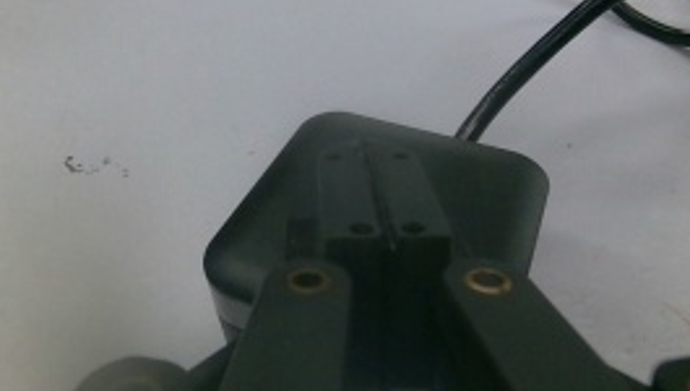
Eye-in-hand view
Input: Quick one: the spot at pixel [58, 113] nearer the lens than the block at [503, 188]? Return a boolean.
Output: false
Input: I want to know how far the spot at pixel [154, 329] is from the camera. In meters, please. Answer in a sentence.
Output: From the viewpoint of this photo, the spot at pixel [154, 329] is 0.166 meters away.
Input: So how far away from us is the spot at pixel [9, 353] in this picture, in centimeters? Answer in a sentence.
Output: The range from the camera to the spot at pixel [9, 353] is 16.1 centimeters.
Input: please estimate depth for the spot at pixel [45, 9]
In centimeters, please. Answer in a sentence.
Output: From the lens, the spot at pixel [45, 9] is about 31.6 centimeters away.
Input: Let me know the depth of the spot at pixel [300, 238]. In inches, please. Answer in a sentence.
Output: The spot at pixel [300, 238] has a depth from the camera of 3.5 inches.
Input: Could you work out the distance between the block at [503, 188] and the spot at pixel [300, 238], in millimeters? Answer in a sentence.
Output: The spot at pixel [300, 238] lies at a distance from the block at [503, 188] of about 53 millimeters.
